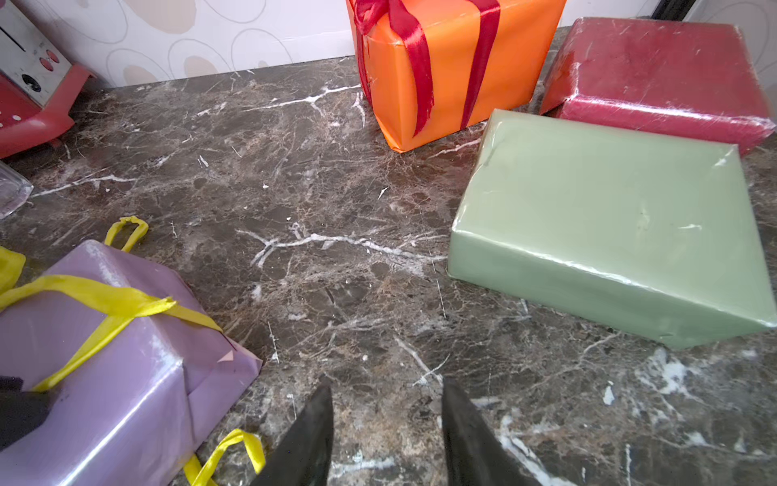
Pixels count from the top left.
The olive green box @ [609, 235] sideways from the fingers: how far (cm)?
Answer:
13.9 centimeters right
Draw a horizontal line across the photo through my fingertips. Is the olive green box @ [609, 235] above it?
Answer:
Yes
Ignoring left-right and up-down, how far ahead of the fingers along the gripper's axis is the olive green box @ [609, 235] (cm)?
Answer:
Approximately 9.3 centimeters
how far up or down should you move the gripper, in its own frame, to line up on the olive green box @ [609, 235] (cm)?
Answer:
1.4 centimeters up
